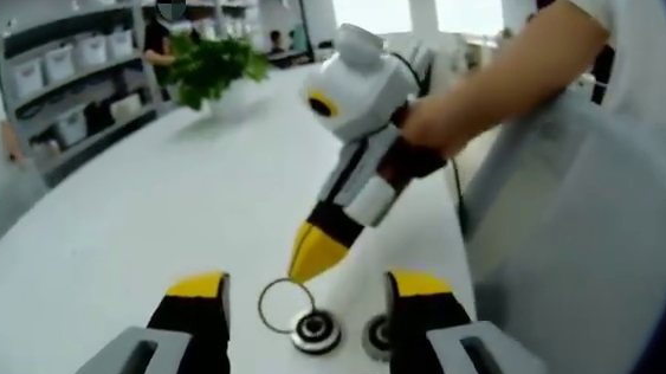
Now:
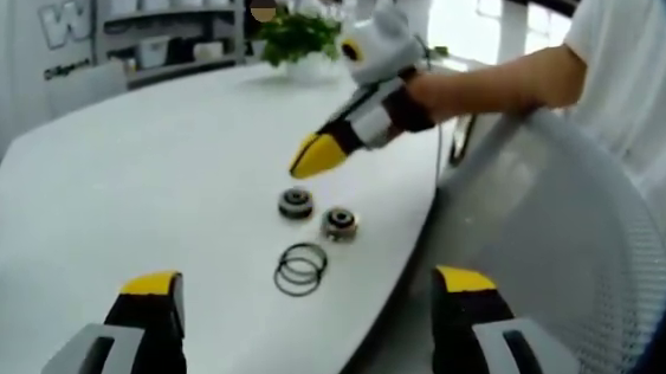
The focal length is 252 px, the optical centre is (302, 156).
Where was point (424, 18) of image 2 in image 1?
[329, 7]
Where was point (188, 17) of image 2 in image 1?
[97, 77]
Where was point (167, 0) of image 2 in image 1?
[71, 65]
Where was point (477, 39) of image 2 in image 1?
[387, 11]
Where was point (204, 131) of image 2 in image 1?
[143, 233]
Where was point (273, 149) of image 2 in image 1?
[238, 238]
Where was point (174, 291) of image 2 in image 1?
on the gripper
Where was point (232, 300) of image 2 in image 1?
out of view
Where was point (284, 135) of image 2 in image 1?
[241, 207]
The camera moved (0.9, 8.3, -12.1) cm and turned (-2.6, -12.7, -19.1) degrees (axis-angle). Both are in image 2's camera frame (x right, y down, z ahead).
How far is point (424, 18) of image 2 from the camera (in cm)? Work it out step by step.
Same point in image 1: (329, 7)
Lens distortion: too large to triangulate
Depth ~ 416.3 cm
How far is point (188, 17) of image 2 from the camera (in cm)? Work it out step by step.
Same point in image 1: (97, 77)
Lens distortion: too large to triangulate
Depth ~ 231.3 cm
